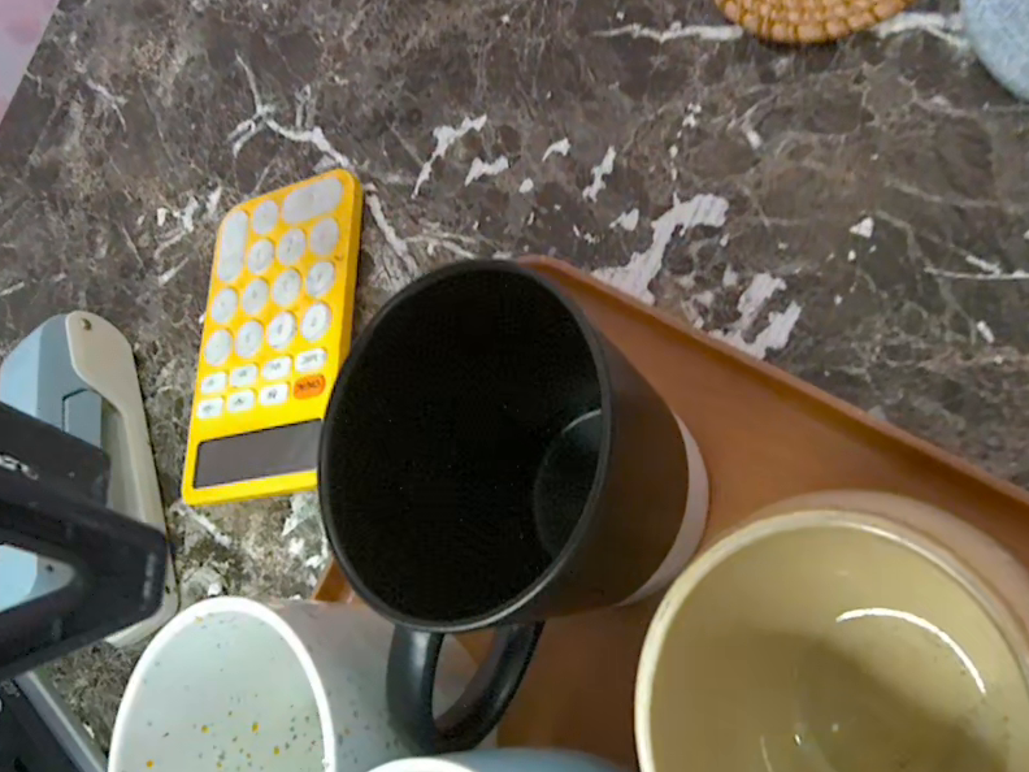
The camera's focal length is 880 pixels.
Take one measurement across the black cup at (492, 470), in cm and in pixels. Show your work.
Actual size ≈ 8.9 cm
Edges: (354, 589), (624, 359)
Apparent size = √((624 − 354)² + (589 − 359)²) = 355 px
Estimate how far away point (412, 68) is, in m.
0.402
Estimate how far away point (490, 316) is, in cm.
24.5
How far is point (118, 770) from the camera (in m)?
0.262
